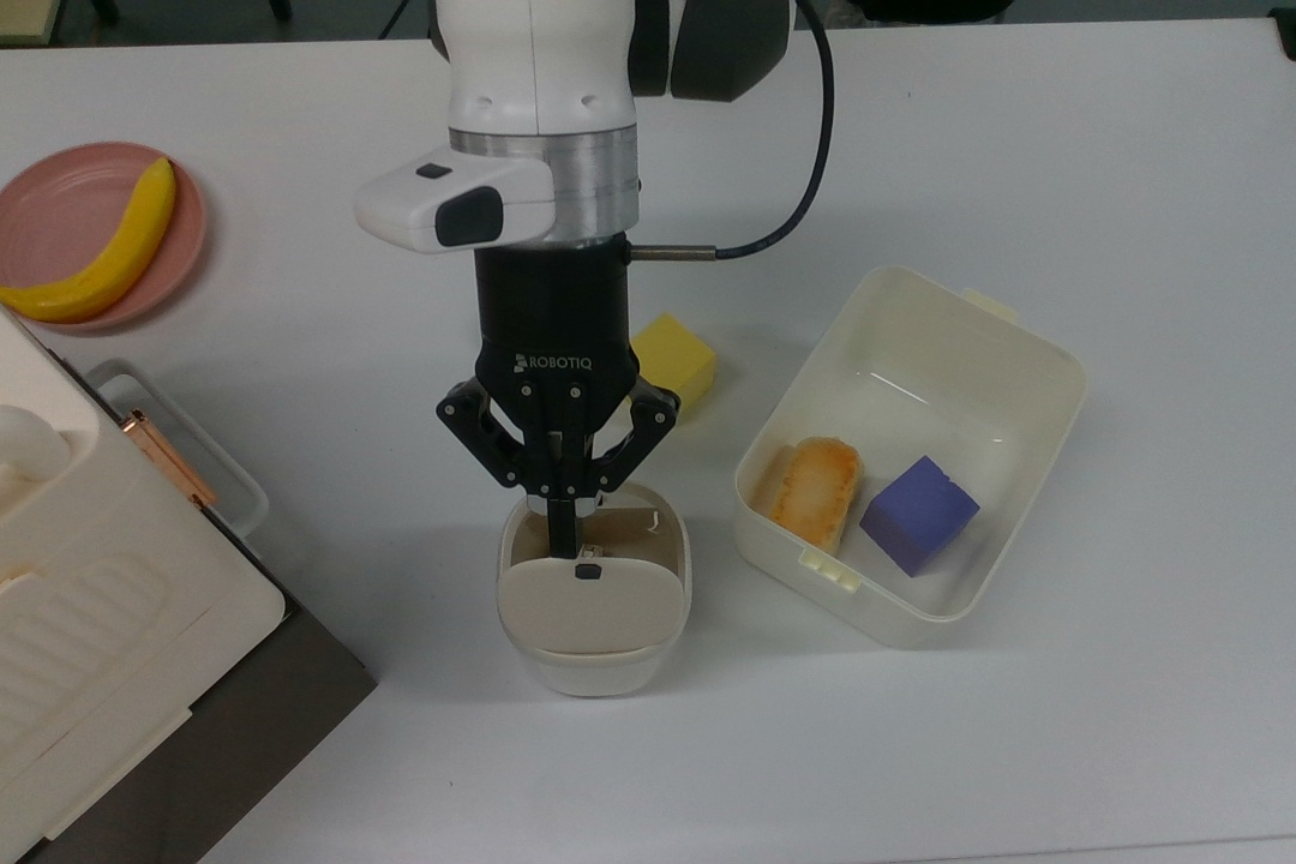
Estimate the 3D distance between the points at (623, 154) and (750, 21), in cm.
10.6
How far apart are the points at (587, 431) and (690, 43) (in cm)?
20.1
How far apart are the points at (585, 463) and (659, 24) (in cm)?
22.3
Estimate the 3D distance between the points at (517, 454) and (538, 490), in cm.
2.8
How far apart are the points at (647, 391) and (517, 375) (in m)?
0.07
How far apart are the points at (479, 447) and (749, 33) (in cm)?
25.0
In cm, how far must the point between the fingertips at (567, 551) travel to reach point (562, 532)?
1.7
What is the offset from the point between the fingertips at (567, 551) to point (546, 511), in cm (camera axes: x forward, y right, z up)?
-1.6, -0.9, 2.3
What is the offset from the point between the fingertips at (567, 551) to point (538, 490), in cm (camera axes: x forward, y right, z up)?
-2.7, -1.3, 3.5
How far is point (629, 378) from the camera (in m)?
0.54
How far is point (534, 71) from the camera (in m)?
0.46
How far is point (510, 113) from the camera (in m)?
0.46
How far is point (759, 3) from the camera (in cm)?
52.7
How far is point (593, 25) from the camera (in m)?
0.46
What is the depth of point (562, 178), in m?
0.47
